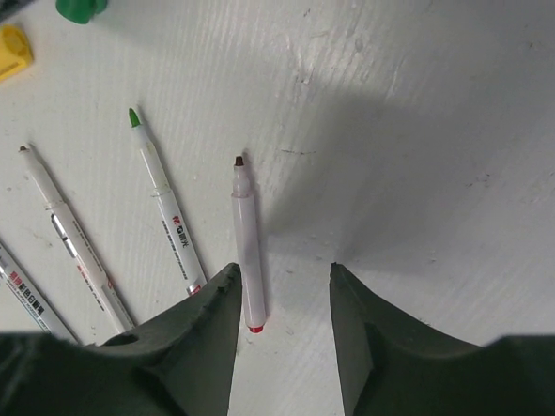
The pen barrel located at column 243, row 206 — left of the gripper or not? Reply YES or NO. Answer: YES.
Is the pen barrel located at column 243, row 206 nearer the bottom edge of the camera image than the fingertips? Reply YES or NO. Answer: NO.
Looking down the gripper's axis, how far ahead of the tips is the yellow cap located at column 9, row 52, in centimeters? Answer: About 6.3cm.
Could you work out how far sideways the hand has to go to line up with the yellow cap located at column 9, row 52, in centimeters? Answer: 10.9cm left.
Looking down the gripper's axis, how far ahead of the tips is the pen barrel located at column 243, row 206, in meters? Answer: About 0.023m.
